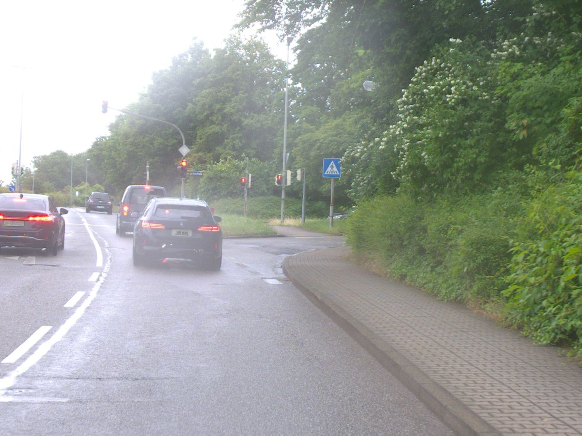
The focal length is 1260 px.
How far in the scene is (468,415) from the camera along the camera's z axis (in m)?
8.36

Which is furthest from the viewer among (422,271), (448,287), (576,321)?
(422,271)

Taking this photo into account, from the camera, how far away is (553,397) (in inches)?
362

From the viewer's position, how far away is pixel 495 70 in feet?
70.3

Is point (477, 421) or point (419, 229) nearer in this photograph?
point (477, 421)

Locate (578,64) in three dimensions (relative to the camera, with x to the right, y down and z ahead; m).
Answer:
(4.51, -2.39, 19.86)

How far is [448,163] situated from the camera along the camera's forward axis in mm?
20955

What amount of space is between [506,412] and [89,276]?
15.9 m

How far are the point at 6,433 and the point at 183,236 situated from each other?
59.6 ft

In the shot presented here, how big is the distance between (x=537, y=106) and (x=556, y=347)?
27.9ft

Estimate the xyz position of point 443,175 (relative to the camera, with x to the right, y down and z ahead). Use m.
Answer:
(2.56, -0.71, 21.14)

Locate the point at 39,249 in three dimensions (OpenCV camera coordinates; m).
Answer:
(-5.78, 0.73, 28.93)

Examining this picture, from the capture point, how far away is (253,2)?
2689cm

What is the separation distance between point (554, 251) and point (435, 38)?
14.5 metres

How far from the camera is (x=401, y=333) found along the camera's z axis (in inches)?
532

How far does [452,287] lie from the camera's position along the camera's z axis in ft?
59.5

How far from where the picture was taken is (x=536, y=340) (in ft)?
41.9

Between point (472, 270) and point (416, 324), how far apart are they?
8.22 ft

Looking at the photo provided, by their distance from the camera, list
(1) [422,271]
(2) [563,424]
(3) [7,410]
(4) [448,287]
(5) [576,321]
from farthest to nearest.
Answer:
(1) [422,271]
(4) [448,287]
(5) [576,321]
(3) [7,410]
(2) [563,424]

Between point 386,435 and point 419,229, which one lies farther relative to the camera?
point 419,229

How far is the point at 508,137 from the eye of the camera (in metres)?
20.5

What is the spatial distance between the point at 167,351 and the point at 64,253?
17.0 metres

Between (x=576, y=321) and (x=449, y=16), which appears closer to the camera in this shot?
(x=576, y=321)
